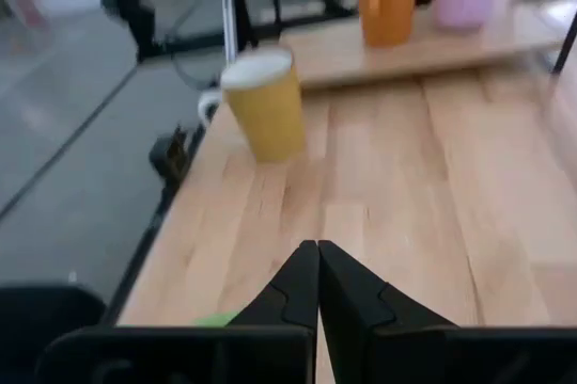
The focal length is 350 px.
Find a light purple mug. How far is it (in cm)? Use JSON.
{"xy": [465, 19], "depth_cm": 49.3}
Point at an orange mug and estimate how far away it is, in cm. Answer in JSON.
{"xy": [377, 28], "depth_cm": 50.1}
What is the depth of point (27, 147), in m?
2.410
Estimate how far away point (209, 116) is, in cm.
58.7
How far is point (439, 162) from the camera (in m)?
0.401
